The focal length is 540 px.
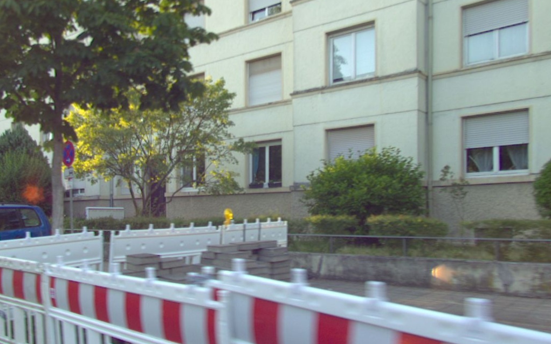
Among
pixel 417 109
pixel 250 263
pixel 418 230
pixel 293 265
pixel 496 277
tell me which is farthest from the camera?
pixel 417 109

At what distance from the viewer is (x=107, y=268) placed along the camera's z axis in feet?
22.8

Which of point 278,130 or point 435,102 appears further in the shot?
point 278,130

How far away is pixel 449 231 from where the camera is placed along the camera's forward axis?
30.7ft

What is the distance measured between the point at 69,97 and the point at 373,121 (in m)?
11.1

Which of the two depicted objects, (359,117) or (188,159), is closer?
(359,117)

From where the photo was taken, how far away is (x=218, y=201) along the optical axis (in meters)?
20.9

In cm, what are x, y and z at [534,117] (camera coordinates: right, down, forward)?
(642, -127, 1512)

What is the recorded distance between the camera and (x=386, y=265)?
9642 millimetres

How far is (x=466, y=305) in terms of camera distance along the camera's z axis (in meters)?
7.49

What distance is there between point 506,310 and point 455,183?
9.30 metres

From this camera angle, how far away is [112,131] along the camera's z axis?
14188mm

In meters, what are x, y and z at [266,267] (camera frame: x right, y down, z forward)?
(-0.12, 1.14, 6.62)

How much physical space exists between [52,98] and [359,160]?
833 cm

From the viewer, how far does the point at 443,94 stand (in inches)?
646

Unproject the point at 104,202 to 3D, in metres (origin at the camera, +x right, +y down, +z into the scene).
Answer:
(-7.97, 1.36, 24.36)

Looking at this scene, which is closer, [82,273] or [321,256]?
[82,273]

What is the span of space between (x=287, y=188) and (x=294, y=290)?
11772 mm

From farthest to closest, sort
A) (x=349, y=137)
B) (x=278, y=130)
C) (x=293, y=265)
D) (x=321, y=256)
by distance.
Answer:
(x=278, y=130), (x=349, y=137), (x=321, y=256), (x=293, y=265)

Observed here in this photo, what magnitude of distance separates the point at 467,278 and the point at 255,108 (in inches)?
489

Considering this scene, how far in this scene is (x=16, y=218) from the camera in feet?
35.5

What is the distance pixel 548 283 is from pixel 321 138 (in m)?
10.0

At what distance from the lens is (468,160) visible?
1625 cm
